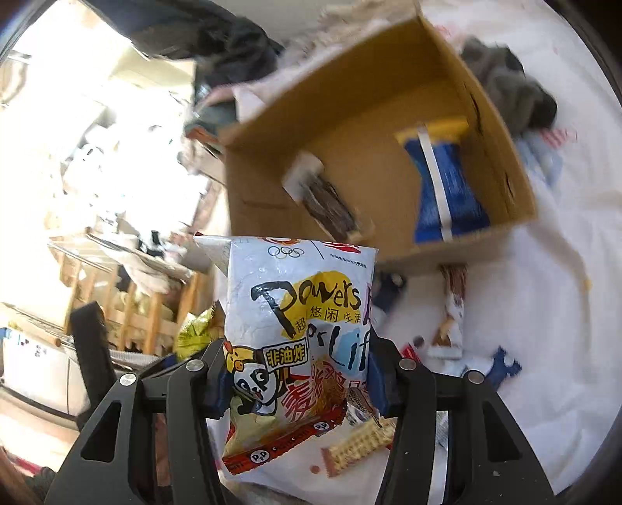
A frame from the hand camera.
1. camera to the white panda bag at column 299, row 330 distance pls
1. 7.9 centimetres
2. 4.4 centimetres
1. 7.9 centimetres
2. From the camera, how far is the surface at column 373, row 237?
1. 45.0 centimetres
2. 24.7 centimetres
2. 24.7 centimetres
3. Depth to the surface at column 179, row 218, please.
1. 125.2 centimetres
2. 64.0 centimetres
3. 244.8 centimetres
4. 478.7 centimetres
3. 244.8 centimetres
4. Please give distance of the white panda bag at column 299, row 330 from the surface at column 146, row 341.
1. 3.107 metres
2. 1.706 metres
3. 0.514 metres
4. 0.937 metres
2. 1.706 metres
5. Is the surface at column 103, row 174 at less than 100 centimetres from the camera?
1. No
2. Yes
1. No
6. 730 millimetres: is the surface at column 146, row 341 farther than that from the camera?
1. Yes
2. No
1. Yes
